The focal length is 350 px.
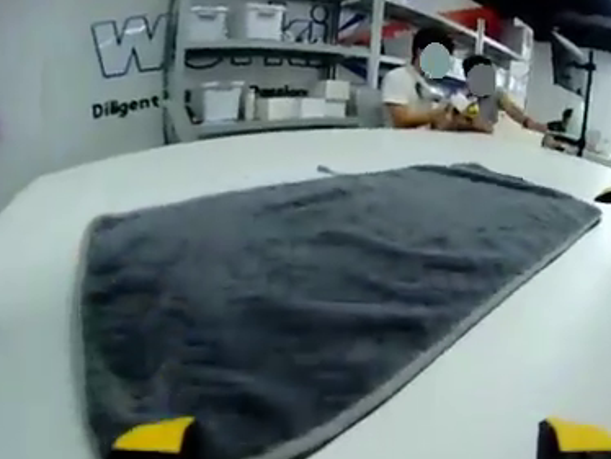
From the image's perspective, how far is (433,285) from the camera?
22.9 cm

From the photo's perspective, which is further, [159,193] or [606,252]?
[159,193]

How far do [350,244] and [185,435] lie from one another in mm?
218

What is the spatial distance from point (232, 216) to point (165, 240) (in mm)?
78

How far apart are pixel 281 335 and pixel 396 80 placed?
175.5 centimetres

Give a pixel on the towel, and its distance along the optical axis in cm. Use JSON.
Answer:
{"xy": [311, 293], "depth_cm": 22.2}

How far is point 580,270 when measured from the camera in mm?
248

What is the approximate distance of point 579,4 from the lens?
2797mm

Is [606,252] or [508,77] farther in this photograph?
[508,77]

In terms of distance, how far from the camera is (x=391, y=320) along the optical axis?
19.3cm

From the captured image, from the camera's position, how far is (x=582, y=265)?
25.7 centimetres

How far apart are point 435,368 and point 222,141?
0.921 metres

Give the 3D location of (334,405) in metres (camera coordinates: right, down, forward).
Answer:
(0.010, 0.079, 0.141)

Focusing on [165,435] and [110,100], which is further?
[110,100]

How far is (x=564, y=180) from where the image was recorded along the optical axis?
2.194 ft

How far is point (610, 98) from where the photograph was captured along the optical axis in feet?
11.729

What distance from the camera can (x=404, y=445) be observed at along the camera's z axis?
118 millimetres

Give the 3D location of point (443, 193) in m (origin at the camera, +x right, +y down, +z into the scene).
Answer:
(0.188, -0.053, 0.446)
